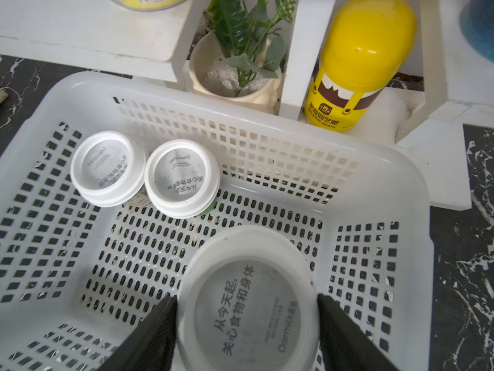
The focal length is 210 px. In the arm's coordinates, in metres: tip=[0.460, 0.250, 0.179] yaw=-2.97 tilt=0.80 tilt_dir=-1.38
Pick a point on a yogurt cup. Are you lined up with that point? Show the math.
Yogurt cup: pixel (249, 324)
Where the gripper would land, going straight down: (248, 306)
Error right in the picture: about 0.000 m
Error up in the picture: about -0.004 m
Picture right, in the arm's axes = (cos(yaw), sin(yaw)) = (cos(-2.97), sin(-2.97)) = (-0.985, -0.171)
Picture up, in the arm's axes = (-sin(yaw), cos(yaw)) = (0.171, -0.985)
Move = error right * picture right + error up * picture up = 0.000 * (-0.985, -0.171) + (-0.004) * (0.171, -0.985) = (-0.001, 0.004) m
Goal = tip + move = (0.460, 0.250) + (-0.001, 0.004) = (0.459, 0.254) m
Distance to move = sqrt((-0.001)^2 + 0.004^2) = 0.004 m
Lined up (within 0.02 m)? 0.004 < 0.02, so yes
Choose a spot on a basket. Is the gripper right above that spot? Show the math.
Basket: pixel (377, 160)
Where the gripper would land, going straight down: (248, 306)
Error right in the picture: about 0.108 m
Error up in the picture: about 0.095 m
Picture right, in the arm's axes = (cos(yaw), sin(yaw)) = (cos(-2.97), sin(-2.97)) = (-0.985, -0.171)
Picture up, in the arm's axes = (-sin(yaw), cos(yaw)) = (0.171, -0.985)
Move = error right * picture right + error up * picture up = 0.108 * (-0.985, -0.171) + 0.095 * (0.171, -0.985) = (-0.090, -0.112) m
Goal = tip + move = (0.460, 0.250) + (-0.090, -0.112) = (0.370, 0.138) m
Distance to move = sqrt((-0.090)^2 + (-0.112)^2) = 0.144 m
Lined up (within 0.02 m)? 0.144 >= 0.02, so no
